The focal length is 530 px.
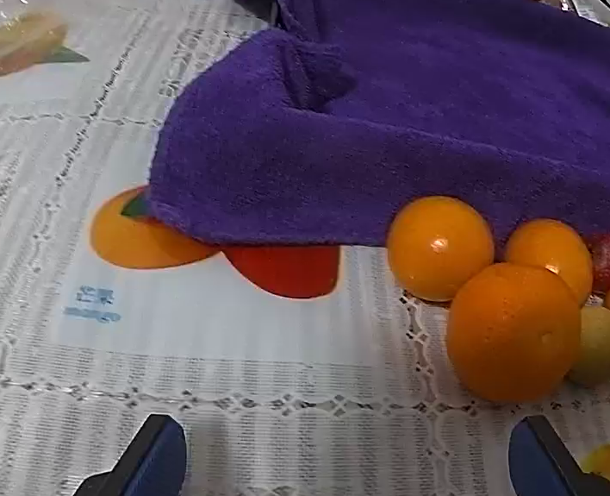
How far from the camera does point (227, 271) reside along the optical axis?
164 mm

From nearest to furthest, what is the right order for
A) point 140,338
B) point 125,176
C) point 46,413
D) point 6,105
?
1. point 46,413
2. point 140,338
3. point 125,176
4. point 6,105

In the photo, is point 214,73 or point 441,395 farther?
point 214,73

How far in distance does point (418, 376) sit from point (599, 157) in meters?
0.18

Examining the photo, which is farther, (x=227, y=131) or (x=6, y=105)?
(x=6, y=105)

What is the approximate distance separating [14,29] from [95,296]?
0.597ft

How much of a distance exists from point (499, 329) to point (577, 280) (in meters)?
0.04

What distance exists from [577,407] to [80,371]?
151 millimetres

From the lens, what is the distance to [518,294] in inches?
5.30

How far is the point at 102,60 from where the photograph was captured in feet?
0.80

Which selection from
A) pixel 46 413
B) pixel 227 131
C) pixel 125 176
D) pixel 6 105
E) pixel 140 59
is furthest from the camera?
pixel 140 59

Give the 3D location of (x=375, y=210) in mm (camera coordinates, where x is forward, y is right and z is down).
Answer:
(176, 23, -13)

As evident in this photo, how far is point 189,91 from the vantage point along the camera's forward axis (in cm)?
17.6

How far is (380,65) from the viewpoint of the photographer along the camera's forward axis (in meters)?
0.27

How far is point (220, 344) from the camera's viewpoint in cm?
14.6

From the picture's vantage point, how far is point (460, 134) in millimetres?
233

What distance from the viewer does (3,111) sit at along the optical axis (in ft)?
0.68

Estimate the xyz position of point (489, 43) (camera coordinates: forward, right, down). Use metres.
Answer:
(0.322, 0.121, -0.139)

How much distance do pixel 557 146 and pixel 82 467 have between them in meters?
0.25

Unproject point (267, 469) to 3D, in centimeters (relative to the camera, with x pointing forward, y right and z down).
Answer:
(12.3, -1.0, 5.5)

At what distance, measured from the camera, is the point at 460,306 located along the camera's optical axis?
14.1 cm

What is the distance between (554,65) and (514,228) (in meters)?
0.20
